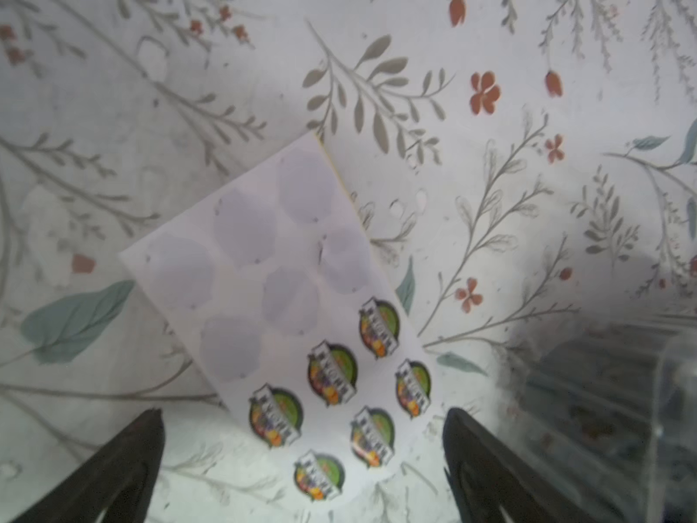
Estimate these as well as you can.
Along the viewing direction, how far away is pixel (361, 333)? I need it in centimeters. The depth is 11.2 centimeters.
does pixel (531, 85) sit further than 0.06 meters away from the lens yes
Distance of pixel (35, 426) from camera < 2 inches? no
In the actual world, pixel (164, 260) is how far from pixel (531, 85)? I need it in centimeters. Somewhere around 15.7 centimeters.
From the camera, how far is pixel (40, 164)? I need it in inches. Roughly 2.8 inches.
